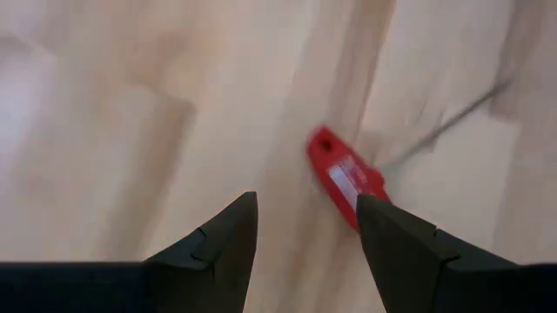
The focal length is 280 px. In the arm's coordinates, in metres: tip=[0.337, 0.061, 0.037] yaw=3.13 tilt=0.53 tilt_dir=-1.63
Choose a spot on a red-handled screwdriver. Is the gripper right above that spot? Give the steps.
Red-handled screwdriver: at (345, 177)
Spot straight below the gripper: (301, 204)
Gap right in the image ~ 0.020 m
Gap up in the image ~ 0.012 m
Image right, in the arm's axes = (cos(yaw), sin(yaw)) = (cos(3.13), sin(3.13)) = (-1.000, 0.012)
Image up, in the arm's axes = (-sin(yaw), cos(yaw)) = (-0.012, -1.000)
Move = gap right * image right + gap up * image up = 0.020 * (-1.000, 0.012) + 0.012 * (-0.012, -1.000) = (-0.020, -0.012) m
New position = tip + move = (0.337, 0.061) + (-0.020, -0.012) = (0.317, 0.049) m
Length of the move = sqrt((-0.020)**2 + (-0.012)**2) = 0.023 m
Lined up (within 0.02 m)? 0.023 >= 0.02, so no
